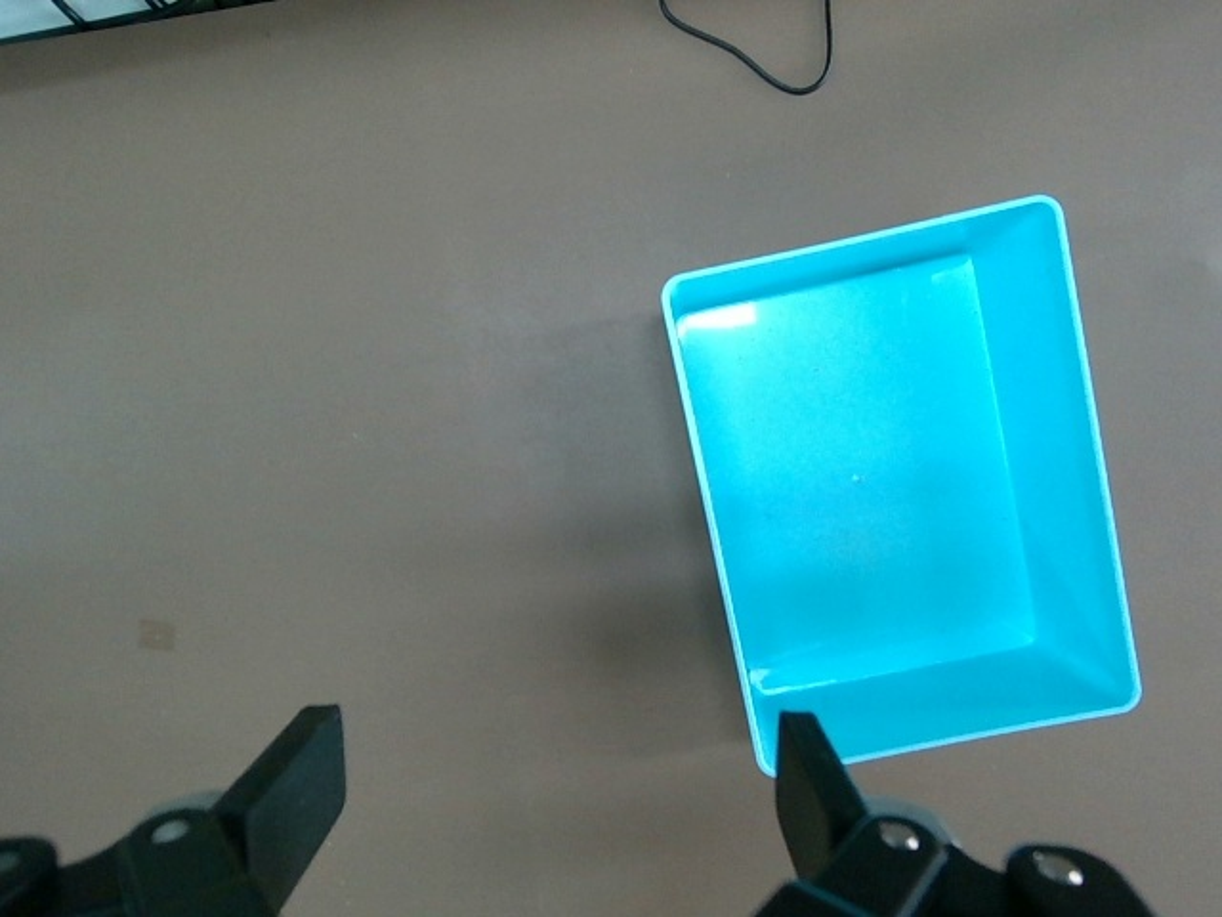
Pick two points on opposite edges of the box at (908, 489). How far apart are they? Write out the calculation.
Actual size ≈ 25.5 cm
Opposite edges: (708, 531), (1101, 450)
Apparent size = √((1101 - 708)² + (531 - 450)²) = 401 px
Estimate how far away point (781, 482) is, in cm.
54.7
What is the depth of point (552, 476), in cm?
55.8
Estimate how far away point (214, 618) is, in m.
0.576
